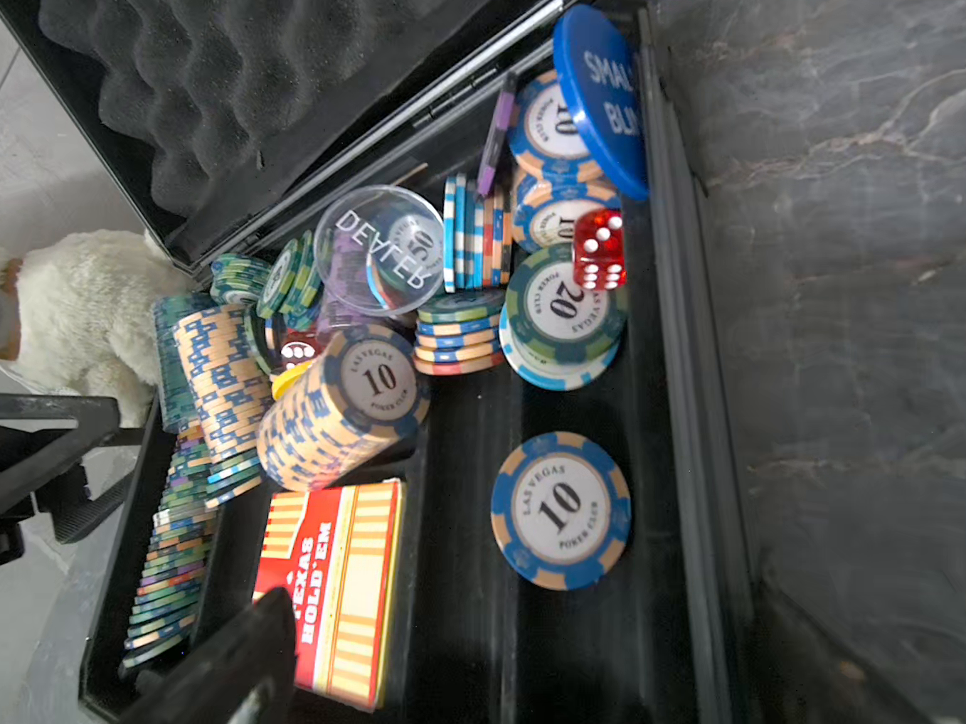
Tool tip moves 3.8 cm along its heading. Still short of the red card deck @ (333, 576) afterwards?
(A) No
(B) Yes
B
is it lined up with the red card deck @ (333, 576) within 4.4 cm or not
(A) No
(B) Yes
A
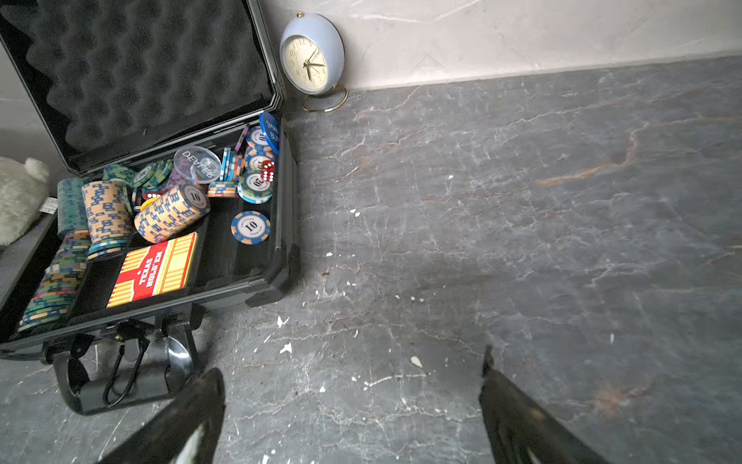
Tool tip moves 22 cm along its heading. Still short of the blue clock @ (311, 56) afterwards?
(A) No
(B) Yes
B
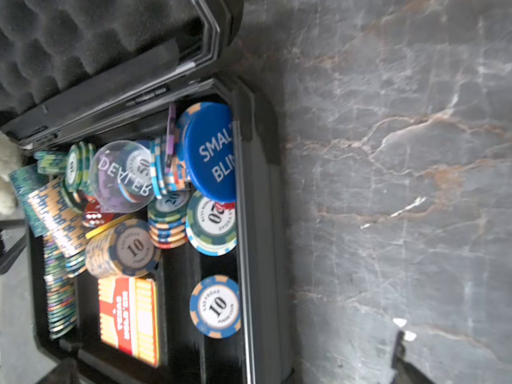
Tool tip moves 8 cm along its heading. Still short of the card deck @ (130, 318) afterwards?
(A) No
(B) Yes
B
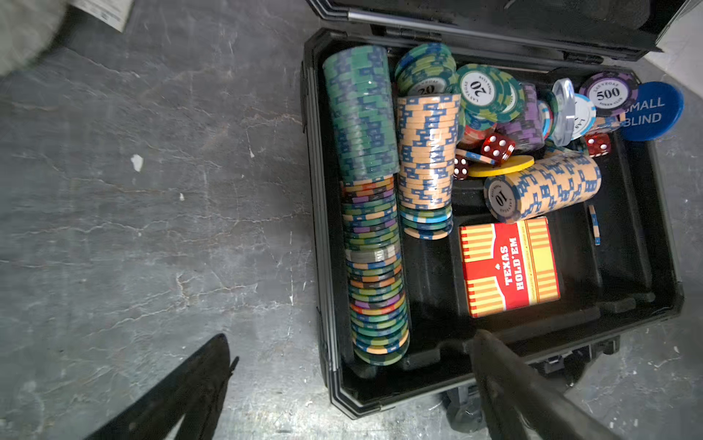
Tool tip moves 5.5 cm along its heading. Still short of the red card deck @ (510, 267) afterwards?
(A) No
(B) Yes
B
